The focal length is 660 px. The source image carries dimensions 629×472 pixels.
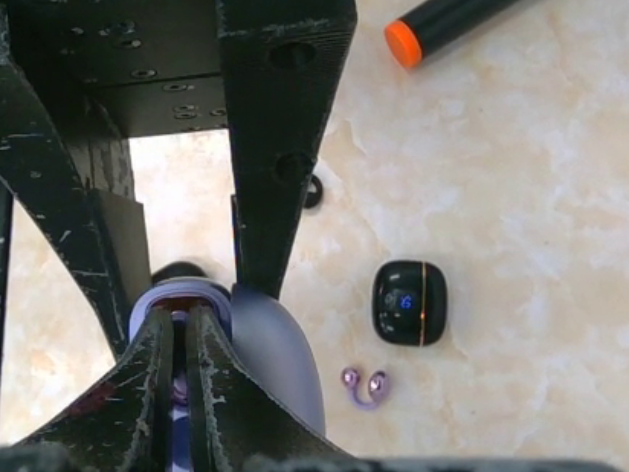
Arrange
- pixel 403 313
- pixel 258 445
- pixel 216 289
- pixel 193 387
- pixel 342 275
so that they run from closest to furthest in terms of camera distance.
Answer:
pixel 258 445, pixel 193 387, pixel 216 289, pixel 403 313, pixel 342 275

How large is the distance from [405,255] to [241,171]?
322 mm

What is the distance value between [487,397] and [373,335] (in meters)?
0.077

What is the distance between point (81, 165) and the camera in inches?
5.32

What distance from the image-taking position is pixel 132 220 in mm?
174

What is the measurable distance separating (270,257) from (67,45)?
6.4 centimetres

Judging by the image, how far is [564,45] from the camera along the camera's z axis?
0.479 meters

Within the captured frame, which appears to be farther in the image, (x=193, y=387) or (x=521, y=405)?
(x=521, y=405)

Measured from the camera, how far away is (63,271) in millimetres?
454

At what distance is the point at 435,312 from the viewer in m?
0.419

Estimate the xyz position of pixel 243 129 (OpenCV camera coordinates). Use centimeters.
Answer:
(-1.4, -2.0, 12.6)

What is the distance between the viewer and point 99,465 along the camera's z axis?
67 mm

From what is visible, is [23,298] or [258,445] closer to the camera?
[258,445]

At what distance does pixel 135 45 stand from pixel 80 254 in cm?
5.1

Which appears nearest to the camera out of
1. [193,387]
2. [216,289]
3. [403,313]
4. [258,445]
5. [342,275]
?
[258,445]

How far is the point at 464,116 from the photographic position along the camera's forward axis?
0.470 metres

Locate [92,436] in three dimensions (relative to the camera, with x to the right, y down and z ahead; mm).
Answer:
(-27, 24, 76)

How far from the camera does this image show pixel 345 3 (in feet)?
0.342

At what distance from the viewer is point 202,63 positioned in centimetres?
14.2

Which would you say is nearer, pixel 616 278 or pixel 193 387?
pixel 193 387

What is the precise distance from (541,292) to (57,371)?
32.3 centimetres

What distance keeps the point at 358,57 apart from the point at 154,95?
346 millimetres

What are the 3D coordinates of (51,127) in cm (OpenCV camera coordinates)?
(-5.0, -2.1, 12.0)
